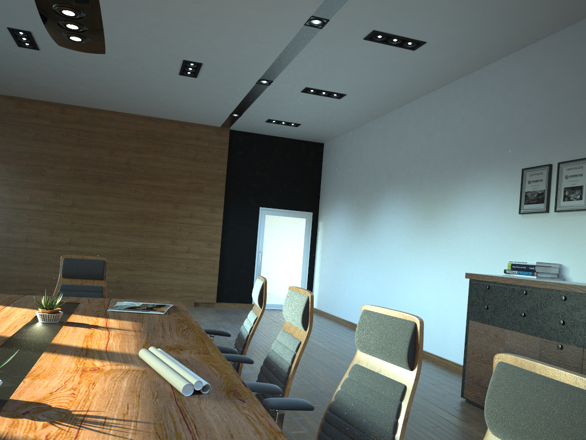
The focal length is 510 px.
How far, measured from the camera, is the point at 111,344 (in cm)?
251

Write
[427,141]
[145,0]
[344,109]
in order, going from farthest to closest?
[344,109] > [427,141] > [145,0]

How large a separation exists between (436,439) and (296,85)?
5.33 meters

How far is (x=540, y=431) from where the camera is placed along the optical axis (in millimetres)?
1084

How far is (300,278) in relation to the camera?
36.5 feet

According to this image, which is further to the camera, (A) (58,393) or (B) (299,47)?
(B) (299,47)

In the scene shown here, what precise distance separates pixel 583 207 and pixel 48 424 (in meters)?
4.69

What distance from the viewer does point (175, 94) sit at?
8.36 meters

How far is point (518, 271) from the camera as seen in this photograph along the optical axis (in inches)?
193

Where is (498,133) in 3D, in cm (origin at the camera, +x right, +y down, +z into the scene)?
(235, -126, 582)

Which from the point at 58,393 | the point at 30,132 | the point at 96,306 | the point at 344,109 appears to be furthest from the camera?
the point at 30,132

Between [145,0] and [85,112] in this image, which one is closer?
[145,0]

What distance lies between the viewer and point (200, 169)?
1030 cm

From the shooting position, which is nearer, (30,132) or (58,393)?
(58,393)

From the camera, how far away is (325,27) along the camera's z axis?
5.42 m

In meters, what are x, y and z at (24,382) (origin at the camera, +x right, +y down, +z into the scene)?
(-0.94, 0.49, 1.78)

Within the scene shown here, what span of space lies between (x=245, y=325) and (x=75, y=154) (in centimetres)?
741

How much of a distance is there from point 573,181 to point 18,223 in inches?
351

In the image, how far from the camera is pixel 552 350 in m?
3.94

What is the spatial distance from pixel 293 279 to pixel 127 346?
8.64m

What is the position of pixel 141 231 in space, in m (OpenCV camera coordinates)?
(-2.98, -0.23, 9.97)

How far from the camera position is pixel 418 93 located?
24.1ft

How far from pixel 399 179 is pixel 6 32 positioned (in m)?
5.68
